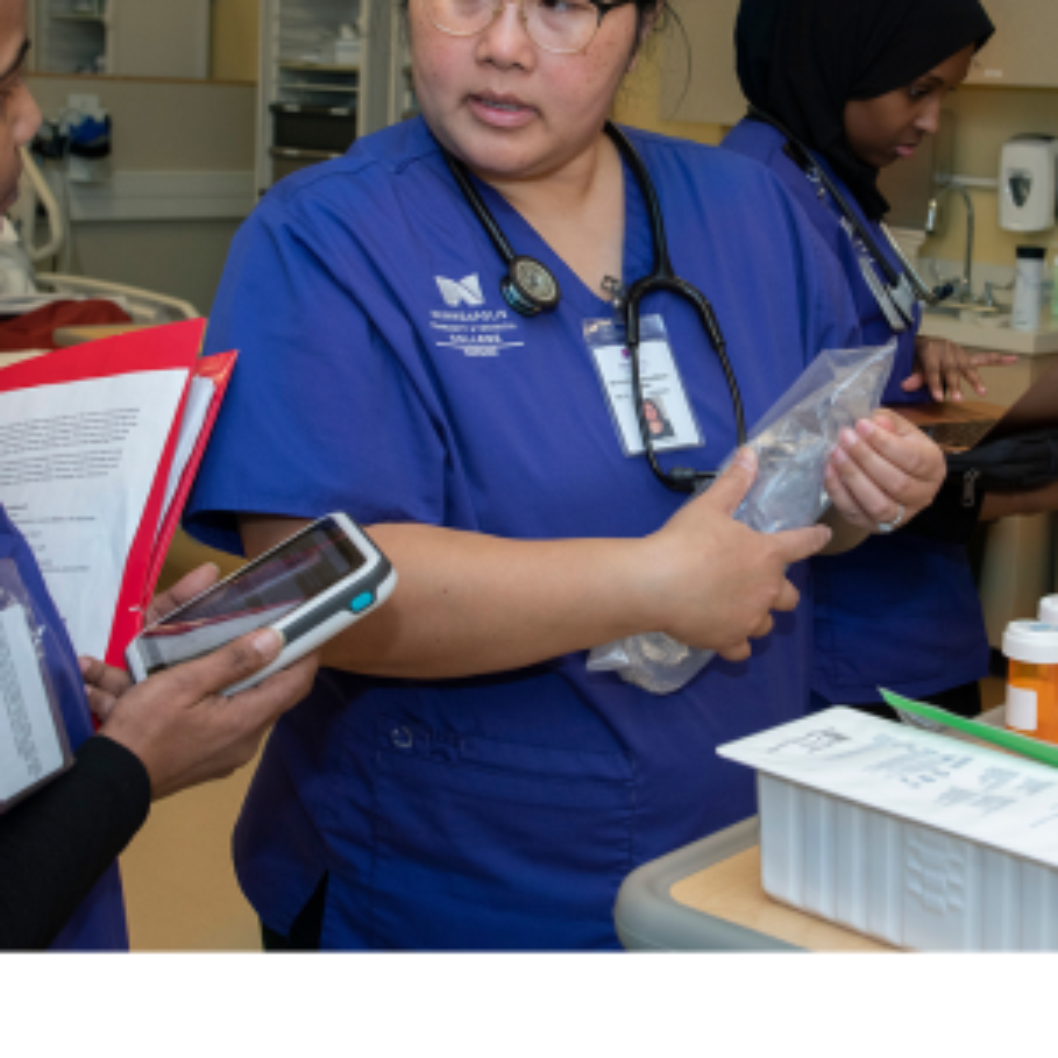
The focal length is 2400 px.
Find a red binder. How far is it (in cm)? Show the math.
Pixel: (92, 459)
Opposite edges: (78, 647), (109, 336)
Size in pixels = sqrt((109 - 78)^2 + (647 - 336)^2) = 313 px
Physical size: about 21.8 cm
Depth = focal length * physical size / size in pixels = 2400 * 21.8 / 313 = 167.2 cm
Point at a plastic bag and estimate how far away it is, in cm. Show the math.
Pixel: (769, 490)
Opposite edges: (637, 682), (888, 343)
Size in pixels = sqrt((888 - 637)^2 + (682 - 343)^2) = 422 px
Physical size: about 31.3 cm
Depth = focal length * physical size / size in pixels = 2400 * 31.3 / 422 = 178.0 cm
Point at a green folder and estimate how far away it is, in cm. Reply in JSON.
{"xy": [1038, 748], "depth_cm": 146.8}
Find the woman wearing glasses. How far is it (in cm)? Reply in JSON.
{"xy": [518, 434], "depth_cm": 170.2}
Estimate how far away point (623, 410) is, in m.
1.750
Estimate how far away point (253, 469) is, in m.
1.653
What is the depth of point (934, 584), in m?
2.351
